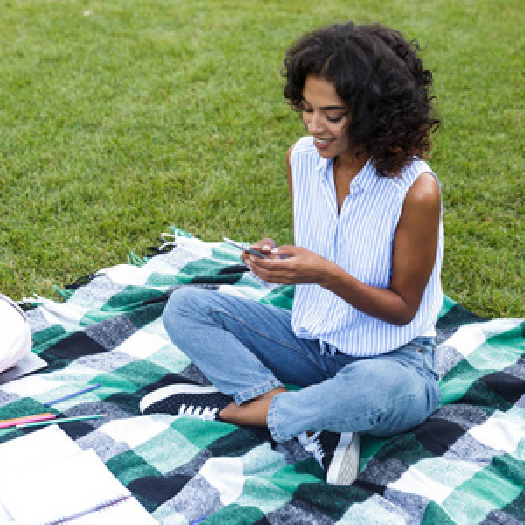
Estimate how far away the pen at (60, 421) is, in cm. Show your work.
Edge pixels: (14, 427), (106, 414)
True size parallel to the image plane: about 37.4 cm
Size in pixels = sqrt((106 - 14)^2 + (427 - 414)^2) = 93 px
Focal length: about 700 px
Depth = focal length * true size / size in pixels = 700 * 37.4 / 93 = 281.5 cm
